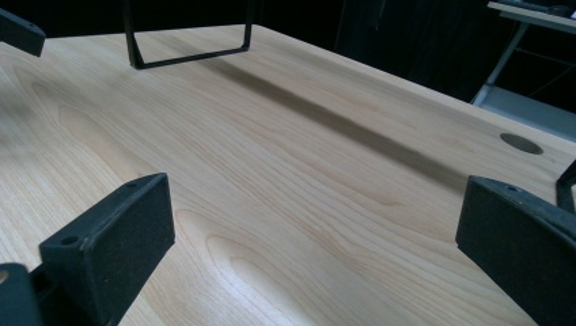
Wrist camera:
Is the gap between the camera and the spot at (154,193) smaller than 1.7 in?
nope
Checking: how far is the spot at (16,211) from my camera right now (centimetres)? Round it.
~17 cm
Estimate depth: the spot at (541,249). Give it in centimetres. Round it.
~7 cm
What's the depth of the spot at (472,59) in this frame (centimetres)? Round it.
~173 cm
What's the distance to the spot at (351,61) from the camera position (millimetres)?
~541 mm
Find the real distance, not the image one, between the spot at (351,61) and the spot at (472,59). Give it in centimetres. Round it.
~159 cm
